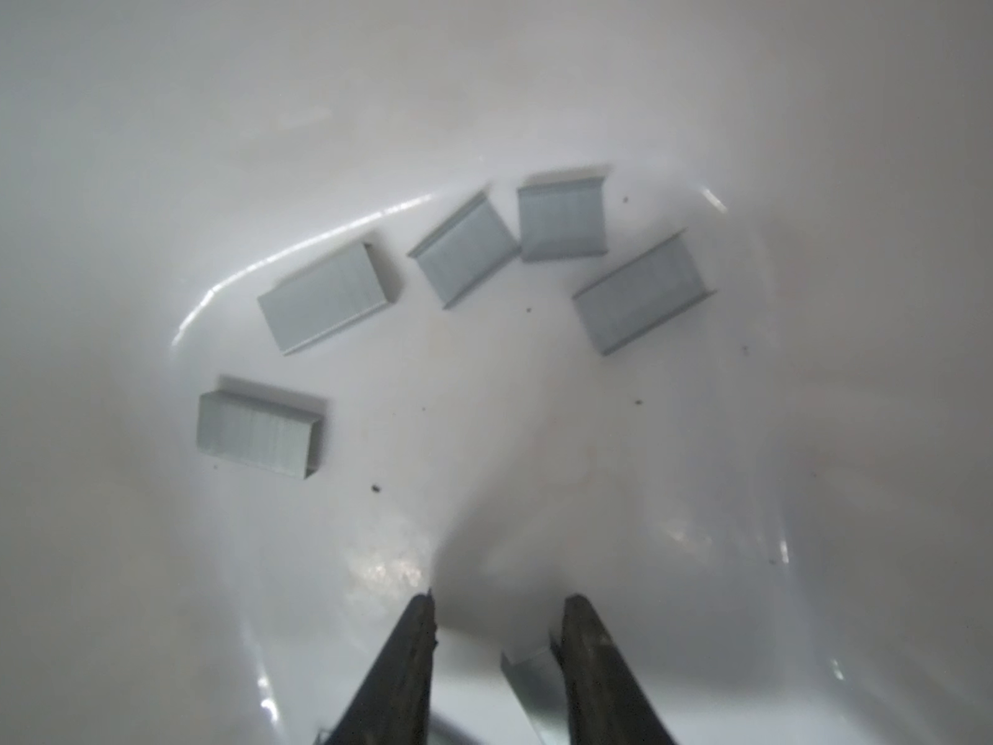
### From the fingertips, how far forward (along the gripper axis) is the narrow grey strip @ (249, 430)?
The narrow grey strip @ (249, 430): 1.7 centimeters.

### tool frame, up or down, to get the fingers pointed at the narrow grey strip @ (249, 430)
Go up.

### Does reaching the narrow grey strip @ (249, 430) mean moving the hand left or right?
Left!

